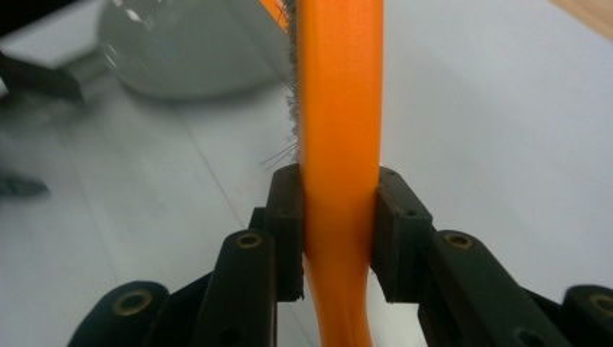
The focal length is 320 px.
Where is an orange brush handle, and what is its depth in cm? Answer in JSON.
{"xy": [339, 25], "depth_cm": 8.0}
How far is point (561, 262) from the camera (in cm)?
18.6
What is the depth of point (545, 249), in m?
0.189
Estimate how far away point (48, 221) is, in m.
0.228
